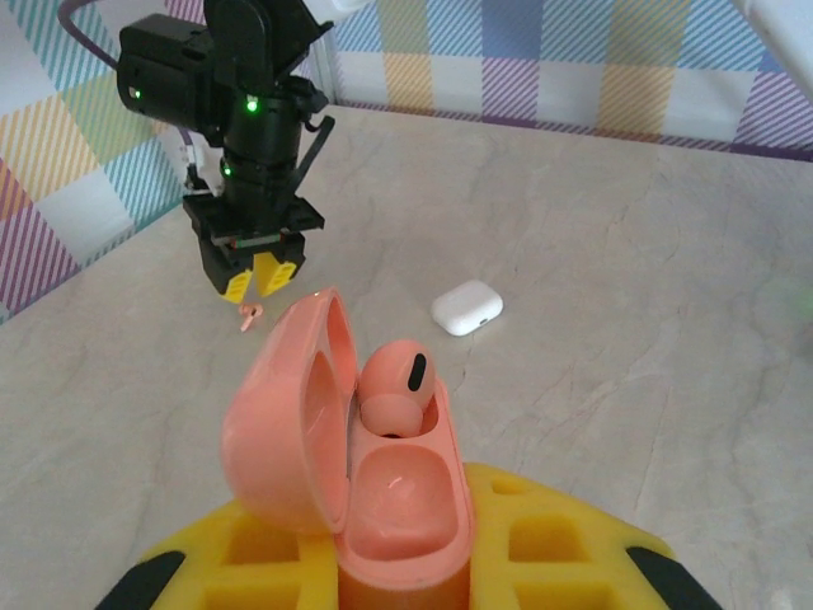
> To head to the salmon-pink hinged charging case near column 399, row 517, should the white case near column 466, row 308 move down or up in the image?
Down.
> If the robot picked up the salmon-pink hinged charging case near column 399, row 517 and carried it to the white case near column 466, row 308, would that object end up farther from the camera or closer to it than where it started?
Farther.
